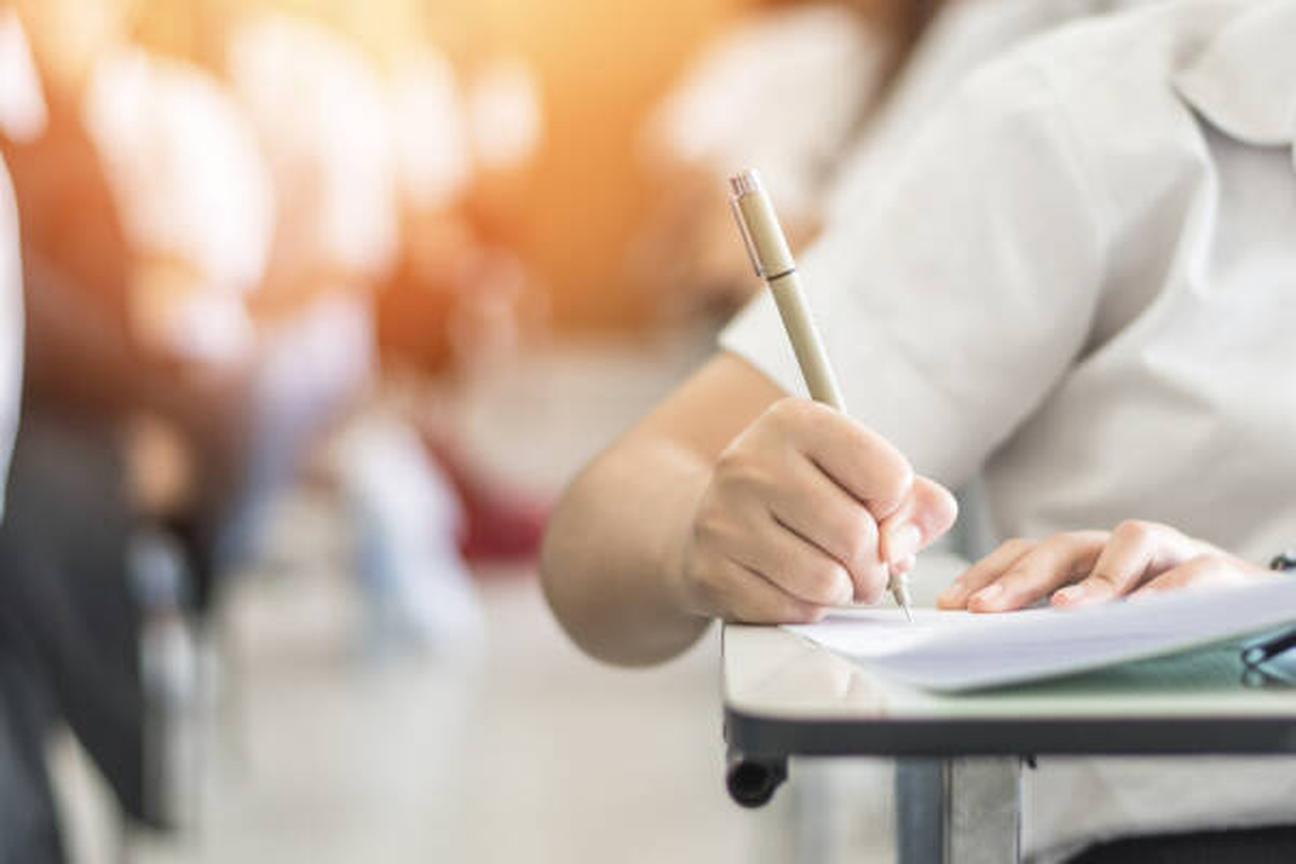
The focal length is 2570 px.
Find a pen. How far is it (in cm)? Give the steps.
Pixel: (791, 305)
Endpoints: (739, 176), (912, 621)
Size in the image = sqrt((912 - 739)**2 + (621 - 176)**2) = 477 px
Actual size ~ 14.1 cm
Distance from the camera = focal length * actual size / size in the image = 2570 * 14.1 / 477 = 76.0 cm
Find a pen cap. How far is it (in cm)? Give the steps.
Pixel: (761, 227)
Endpoints: (741, 173), (778, 275)
Size in the image = sqrt((778 - 741)**2 + (275 - 173)**2) = 109 px
Actual size ~ 3.2 cm
Distance from the camera = focal length * actual size / size in the image = 2570 * 3.2 / 109 = 75.4 cm
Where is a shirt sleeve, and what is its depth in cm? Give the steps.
Pixel: (955, 277)
Endpoints: (873, 424), (1055, 96)
Size in the image = sqrt((1055 - 873)**2 + (424 - 96)**2) = 375 px
Actual size ~ 13.2 cm
Distance from the camera = focal length * actual size / size in the image = 2570 * 13.2 / 375 = 90.5 cm
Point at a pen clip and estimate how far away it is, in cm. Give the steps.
Pixel: (746, 236)
Endpoints: (733, 197), (761, 277)
Size in the image = sqrt((761 - 733)**2 + (277 - 197)**2) = 85 px
Actual size ~ 2.5 cm
Distance from the camera = focal length * actual size / size in the image = 2570 * 2.5 / 85 = 75.6 cm
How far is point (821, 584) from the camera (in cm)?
73.8
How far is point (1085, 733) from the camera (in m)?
0.611
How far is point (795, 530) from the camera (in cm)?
74.2
